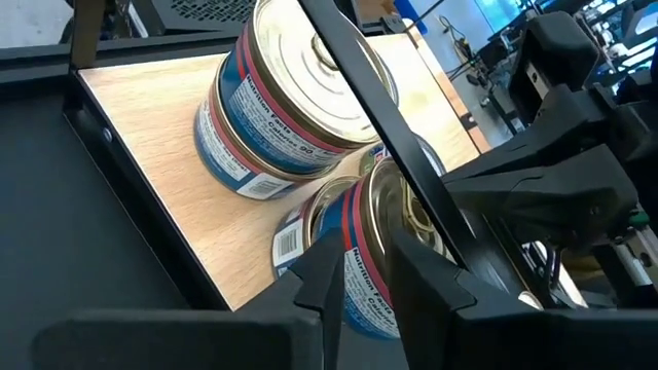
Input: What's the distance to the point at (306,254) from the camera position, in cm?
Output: 8.3 centimeters
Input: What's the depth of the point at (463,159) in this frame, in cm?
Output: 42.3 centimeters
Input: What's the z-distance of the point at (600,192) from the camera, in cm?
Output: 14.4 centimeters
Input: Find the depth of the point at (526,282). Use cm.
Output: 49.7 centimeters
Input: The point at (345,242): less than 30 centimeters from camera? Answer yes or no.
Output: Yes
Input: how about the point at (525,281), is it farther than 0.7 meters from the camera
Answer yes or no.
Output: No
